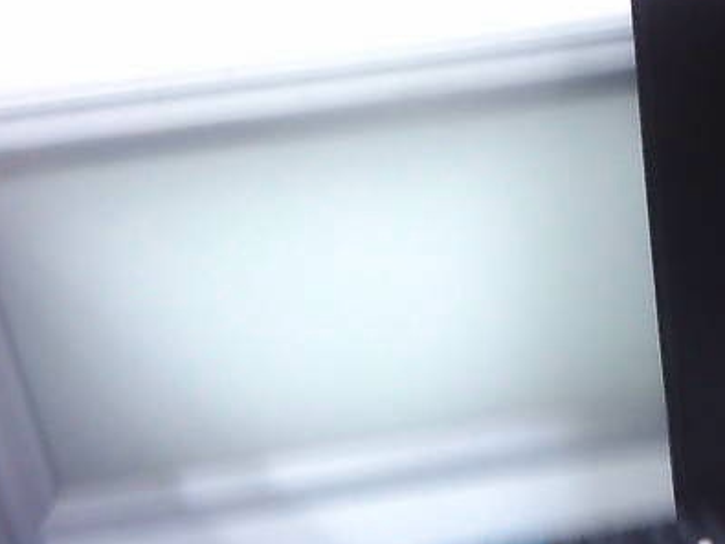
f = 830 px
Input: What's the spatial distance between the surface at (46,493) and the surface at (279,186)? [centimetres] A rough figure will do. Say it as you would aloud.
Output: Twenty-nine centimetres.
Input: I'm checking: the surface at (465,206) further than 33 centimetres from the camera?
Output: Yes.
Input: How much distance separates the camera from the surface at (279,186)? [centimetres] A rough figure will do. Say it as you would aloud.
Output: Fifty-six centimetres.
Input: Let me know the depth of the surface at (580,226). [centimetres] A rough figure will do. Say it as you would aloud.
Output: Fifty-six centimetres.
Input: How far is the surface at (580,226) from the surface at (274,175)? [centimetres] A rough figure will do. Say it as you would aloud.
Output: Twenty-one centimetres.
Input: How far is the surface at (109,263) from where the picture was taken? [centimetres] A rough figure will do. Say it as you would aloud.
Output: Fifty-nine centimetres.
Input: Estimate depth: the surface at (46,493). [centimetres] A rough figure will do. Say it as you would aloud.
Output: Sixty-four centimetres.
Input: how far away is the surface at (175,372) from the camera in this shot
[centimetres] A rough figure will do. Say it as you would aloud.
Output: Sixty-one centimetres.
